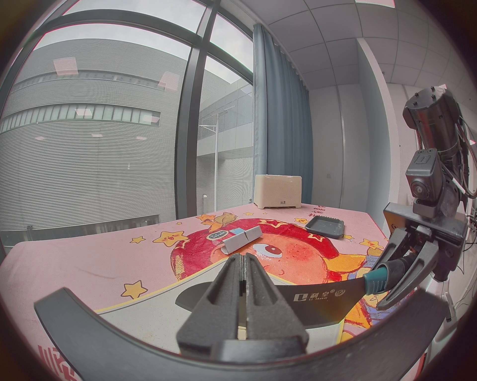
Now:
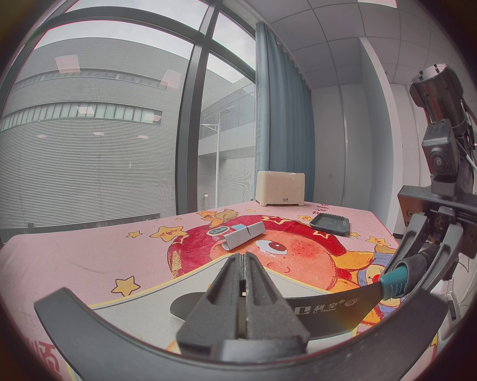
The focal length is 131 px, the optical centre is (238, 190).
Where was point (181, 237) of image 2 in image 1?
[182, 242]
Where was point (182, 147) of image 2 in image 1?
[181, 151]
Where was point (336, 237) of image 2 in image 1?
[330, 240]
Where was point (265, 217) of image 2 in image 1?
[262, 221]
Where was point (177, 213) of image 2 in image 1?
[177, 214]
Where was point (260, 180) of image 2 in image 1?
[258, 183]
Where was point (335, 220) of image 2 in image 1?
[330, 222]
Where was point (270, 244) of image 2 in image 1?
[267, 248]
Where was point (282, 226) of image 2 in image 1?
[278, 229]
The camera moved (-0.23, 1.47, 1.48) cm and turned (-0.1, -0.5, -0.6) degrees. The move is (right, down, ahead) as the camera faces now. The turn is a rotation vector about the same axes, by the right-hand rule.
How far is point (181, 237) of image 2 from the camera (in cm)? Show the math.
Same point in image 1: (182, 242)
Lens distortion: too large to triangulate
Depth ~ 25.0 cm
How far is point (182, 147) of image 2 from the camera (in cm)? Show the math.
Same point in image 1: (181, 151)
Lens distortion: small
With the camera's turn undone = (181, 151) rotated by (0.1, 0.5, 0.6) degrees = (183, 150)
Shift in y = 150 - 147 = 3 px, too small to triangulate
Depth ~ 68.1 cm
